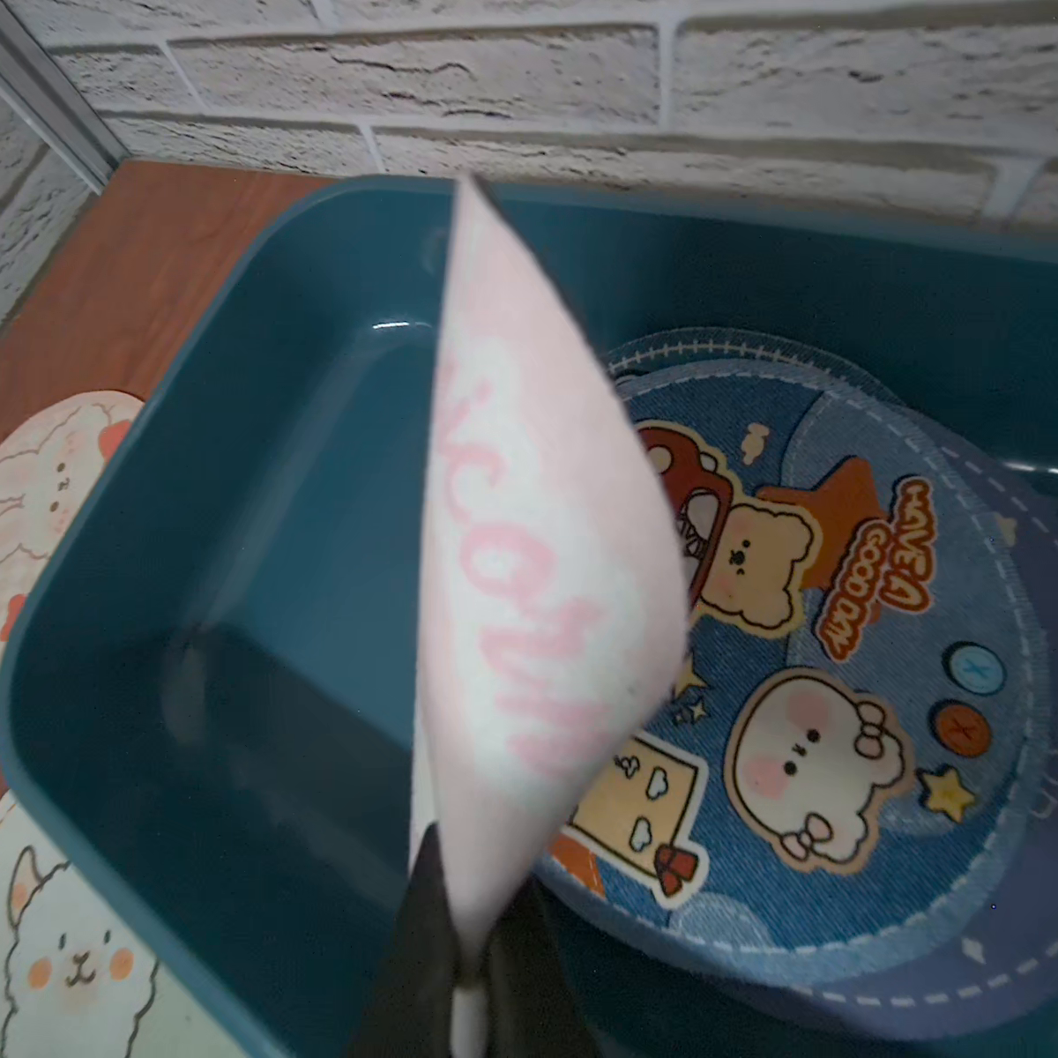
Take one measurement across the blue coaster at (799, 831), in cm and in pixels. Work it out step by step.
True size ≈ 17.2 cm
Opposite edges: (764, 984), (862, 392)
Size in the image = √((862 - 764)² + (984 - 392)²) = 600 px
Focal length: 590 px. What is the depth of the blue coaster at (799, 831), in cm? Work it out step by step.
Distance from the camera = focal length × true size / size in the image = 590 × 17.2 / 600 = 16.9 cm
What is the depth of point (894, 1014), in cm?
15.1
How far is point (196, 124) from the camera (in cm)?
42.2
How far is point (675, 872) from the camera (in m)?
0.173
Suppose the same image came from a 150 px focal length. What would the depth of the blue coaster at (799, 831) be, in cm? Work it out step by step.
Distance from the camera = focal length × true size / size in the image = 150 × 17.2 / 600 = 4.3 cm
